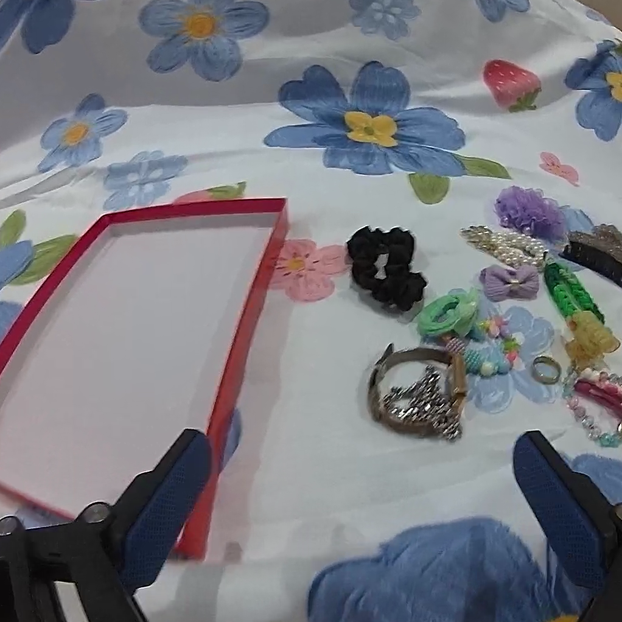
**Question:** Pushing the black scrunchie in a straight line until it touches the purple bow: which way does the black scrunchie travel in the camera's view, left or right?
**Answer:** right

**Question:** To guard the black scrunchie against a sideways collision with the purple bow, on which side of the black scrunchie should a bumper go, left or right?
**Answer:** right

